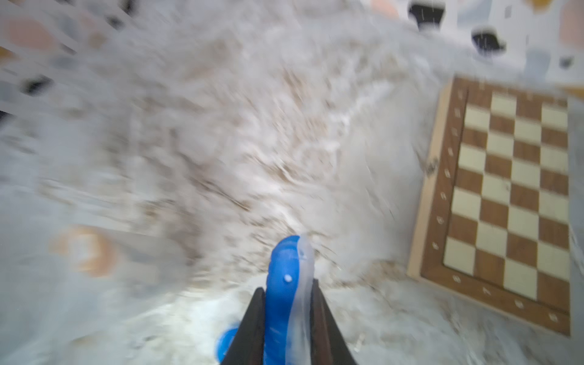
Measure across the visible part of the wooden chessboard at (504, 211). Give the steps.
Actual size ≈ 23.4 cm
Edges: (487, 306), (527, 91)
Size in pixels = √((527 - 487)² + (306 - 91)²) = 219 px
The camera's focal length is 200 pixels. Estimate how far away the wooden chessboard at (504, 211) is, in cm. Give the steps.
Depth = focal length · actual size / size in pixels = 200 · 23.4 / 219 = 21.4 cm
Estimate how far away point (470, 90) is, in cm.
25.1
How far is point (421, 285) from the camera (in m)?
0.219
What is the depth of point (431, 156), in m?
0.250
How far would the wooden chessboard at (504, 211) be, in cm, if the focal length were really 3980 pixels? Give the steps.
Depth = focal length · actual size / size in pixels = 3980 · 23.4 / 219 = 425.3 cm
